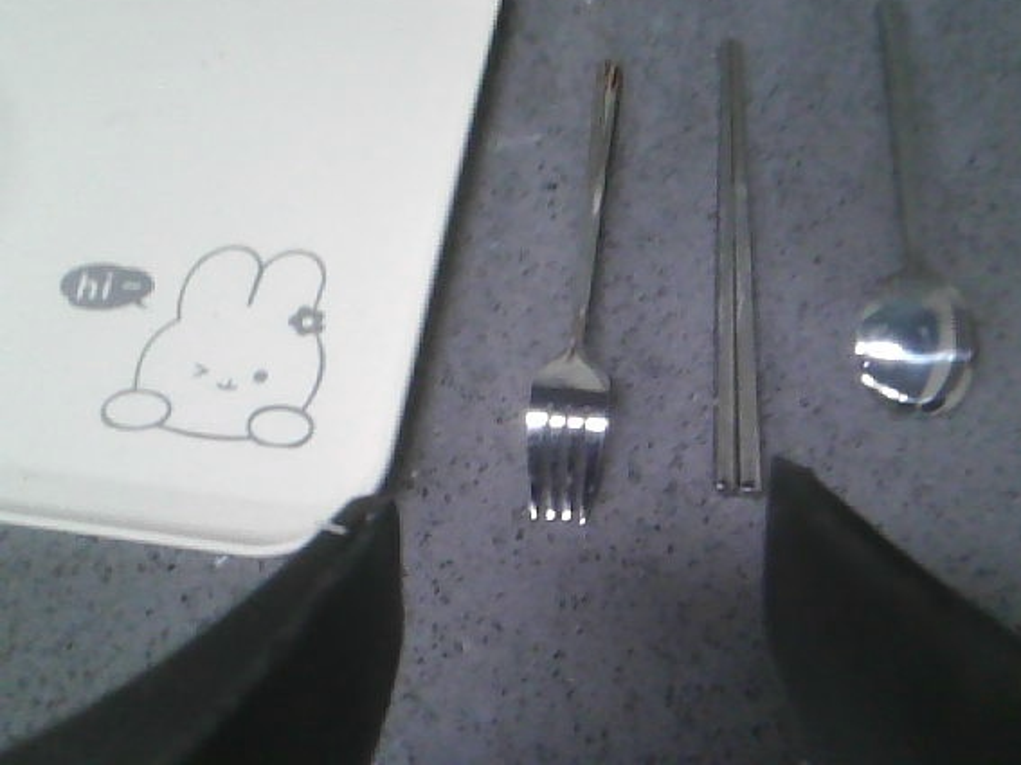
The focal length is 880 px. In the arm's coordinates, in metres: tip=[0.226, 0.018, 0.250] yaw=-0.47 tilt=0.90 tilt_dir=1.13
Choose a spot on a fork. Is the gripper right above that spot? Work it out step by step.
Fork: pixel (573, 373)
Spot straight below the gripper: (616, 705)
Offset right in the picture ≈ -0.011 m
Offset up in the picture ≈ 0.097 m
Picture right, in the arm's axes = (cos(yaw), sin(yaw)) = (cos(-0.47), sin(-0.47)) = (0.892, -0.453)
Picture up, in the arm's axes = (-sin(yaw), cos(yaw)) = (0.453, 0.892)
Move = offset right · picture right + offset up · picture up = -0.011 · (0.892, -0.453) + 0.097 · (0.453, 0.892) = (0.034, 0.092) m
New position = tip + move = (0.226, 0.018) + (0.034, 0.092) = (0.260, 0.110) m
Length of the move = √(0.034² + 0.092²) = 0.098 m
Lined up (within 0.02 m)? 0.098 ≥ 0.02, so no
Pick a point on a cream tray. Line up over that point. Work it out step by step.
Cream tray: pixel (362, 117)
Spot straight below the gripper: (616, 705)
Offset right in the picture ≈ -0.088 m
Offset up in the picture ≈ 0.204 m
Picture right, in the arm's axes = (cos(yaw), sin(yaw)) = (cos(-0.47), sin(-0.47)) = (0.892, -0.453)
Picture up, in the arm's axes = (-sin(yaw), cos(yaw)) = (0.453, 0.892)
Move = offset right · picture right + offset up · picture up = -0.088 · (0.892, -0.453) + 0.204 · (0.453, 0.892) = (0.014, 0.222) m
New position = tip + move = (0.226, 0.018) + (0.014, 0.222) = (0.240, 0.240) m
Length of the move = √(0.014² + 0.222²) = 0.222 m
Lined up before the move (within 0.02 m)? 0.222 ≥ 0.02, so no
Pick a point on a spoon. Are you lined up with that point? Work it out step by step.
Spoon: pixel (913, 335)
Spot straight below the gripper: (616, 705)
Offset right in the picture ≈ 0.100 m
Offset up in the picture ≈ 0.108 m
Picture right, in the arm's axes = (cos(yaw), sin(yaw)) = (cos(-0.47), sin(-0.47)) = (0.892, -0.453)
Picture up, in the arm's axes = (-sin(yaw), cos(yaw)) = (0.453, 0.892)
Move = offset right · picture right + offset up · picture up = 0.100 · (0.892, -0.453) + 0.108 · (0.453, 0.892) = (0.138, 0.051) m
New position = tip + move = (0.226, 0.018) + (0.138, 0.051) = (0.364, 0.069) m
Length of the move = √(0.138² + 0.051²) = 0.147 m
Lined up (within 0.02 m)? 0.147 ≥ 0.02, so no
